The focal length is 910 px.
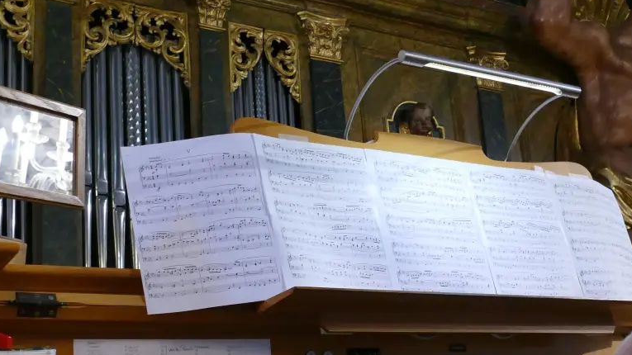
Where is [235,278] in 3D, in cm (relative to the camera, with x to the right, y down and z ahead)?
(-19, 25, 223)

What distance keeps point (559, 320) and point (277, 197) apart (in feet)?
3.08

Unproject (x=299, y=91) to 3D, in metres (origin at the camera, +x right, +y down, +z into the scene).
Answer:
(-0.08, -0.43, 4.67)

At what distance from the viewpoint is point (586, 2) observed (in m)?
5.34

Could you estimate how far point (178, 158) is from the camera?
2.45 meters

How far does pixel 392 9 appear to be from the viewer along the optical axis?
5.04 meters

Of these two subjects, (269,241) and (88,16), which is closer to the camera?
(269,241)

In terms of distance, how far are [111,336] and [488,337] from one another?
1058mm

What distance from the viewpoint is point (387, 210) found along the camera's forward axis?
256 cm

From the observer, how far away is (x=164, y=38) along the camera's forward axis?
4.53 metres

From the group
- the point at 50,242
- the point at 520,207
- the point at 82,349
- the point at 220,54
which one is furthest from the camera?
the point at 220,54

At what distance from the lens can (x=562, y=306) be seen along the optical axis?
2606mm

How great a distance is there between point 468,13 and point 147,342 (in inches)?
135

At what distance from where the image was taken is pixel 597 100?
198 inches

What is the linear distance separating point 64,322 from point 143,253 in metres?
0.24

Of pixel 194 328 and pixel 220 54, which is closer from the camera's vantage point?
pixel 194 328

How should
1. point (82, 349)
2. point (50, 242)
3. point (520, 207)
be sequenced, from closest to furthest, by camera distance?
point (82, 349)
point (520, 207)
point (50, 242)

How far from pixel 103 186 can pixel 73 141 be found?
1360 mm

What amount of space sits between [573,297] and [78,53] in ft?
8.77

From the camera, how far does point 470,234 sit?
2.62 meters

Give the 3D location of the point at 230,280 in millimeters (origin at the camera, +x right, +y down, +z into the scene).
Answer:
(-206, 251, 2225)

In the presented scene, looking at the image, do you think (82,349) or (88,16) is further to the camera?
(88,16)

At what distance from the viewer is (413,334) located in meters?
2.45
